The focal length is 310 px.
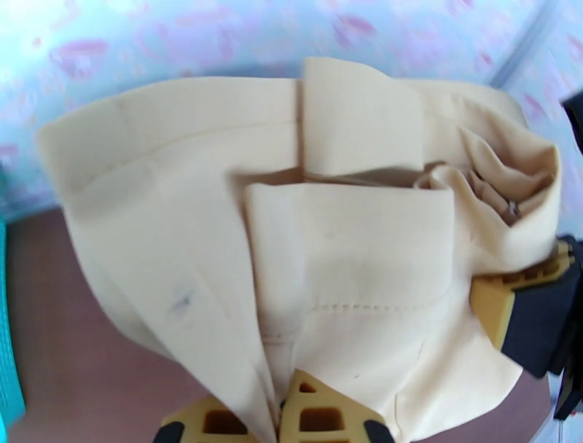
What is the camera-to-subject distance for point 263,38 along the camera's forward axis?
28.7 centimetres

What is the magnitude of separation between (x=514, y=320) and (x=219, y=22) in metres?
0.34

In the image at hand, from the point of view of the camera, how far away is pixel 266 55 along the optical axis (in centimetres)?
31.2

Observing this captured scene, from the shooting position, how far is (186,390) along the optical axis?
0.30 m

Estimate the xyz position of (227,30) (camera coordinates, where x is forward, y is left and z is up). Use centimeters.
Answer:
(26.6, 5.4, 20.8)

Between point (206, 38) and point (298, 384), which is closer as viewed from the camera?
point (298, 384)

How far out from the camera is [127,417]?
26.7cm

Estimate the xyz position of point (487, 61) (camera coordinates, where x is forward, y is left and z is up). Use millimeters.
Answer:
(397, -395, 318)

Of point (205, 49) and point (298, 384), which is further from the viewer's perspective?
point (205, 49)

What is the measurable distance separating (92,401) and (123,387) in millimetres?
50

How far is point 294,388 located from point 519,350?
0.12m

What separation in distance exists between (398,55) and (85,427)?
644 mm

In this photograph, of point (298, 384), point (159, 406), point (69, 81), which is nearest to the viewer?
point (298, 384)

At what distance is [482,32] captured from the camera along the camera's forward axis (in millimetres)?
325

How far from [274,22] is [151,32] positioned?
0.425 ft

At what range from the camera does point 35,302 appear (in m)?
0.29

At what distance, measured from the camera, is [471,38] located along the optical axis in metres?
0.34

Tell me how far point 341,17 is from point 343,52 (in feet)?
0.18

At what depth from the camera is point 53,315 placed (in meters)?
0.29

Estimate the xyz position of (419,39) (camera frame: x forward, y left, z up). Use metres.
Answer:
(0.335, -0.201, 0.271)

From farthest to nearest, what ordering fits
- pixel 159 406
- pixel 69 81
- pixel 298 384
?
1. pixel 159 406
2. pixel 69 81
3. pixel 298 384

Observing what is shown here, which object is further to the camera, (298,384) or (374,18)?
(374,18)

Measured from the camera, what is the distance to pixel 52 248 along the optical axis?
32.8 cm
